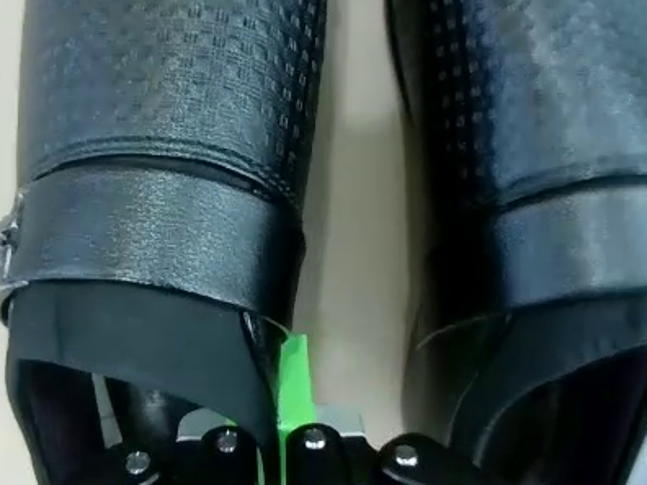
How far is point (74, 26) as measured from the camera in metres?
0.115

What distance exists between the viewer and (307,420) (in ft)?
0.388

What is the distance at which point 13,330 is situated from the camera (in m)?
0.102

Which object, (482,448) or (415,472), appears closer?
(415,472)

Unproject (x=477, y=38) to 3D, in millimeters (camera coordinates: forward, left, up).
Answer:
(131, -37, 47)

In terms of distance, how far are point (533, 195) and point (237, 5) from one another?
0.074m

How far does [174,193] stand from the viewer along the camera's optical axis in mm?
102

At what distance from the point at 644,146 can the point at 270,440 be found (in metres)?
0.101

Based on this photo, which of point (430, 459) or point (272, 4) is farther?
point (272, 4)

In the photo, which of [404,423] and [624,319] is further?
[404,423]

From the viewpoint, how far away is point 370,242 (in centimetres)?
20.4

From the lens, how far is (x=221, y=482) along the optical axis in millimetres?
93

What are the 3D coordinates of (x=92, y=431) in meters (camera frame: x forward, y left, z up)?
(0.123, 0.052, -0.044)

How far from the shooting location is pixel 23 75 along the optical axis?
0.396ft

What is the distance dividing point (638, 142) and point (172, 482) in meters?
0.116

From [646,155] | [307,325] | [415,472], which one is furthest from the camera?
[307,325]

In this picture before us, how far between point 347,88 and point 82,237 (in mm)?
109

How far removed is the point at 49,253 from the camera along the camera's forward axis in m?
0.100

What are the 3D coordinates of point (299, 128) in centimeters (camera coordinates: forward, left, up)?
(12.5, 0.5, 2.4)

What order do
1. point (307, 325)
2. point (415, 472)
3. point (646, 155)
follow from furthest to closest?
point (307, 325)
point (646, 155)
point (415, 472)

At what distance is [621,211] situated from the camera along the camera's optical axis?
0.370ft

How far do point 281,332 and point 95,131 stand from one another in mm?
54

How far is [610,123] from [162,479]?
114mm
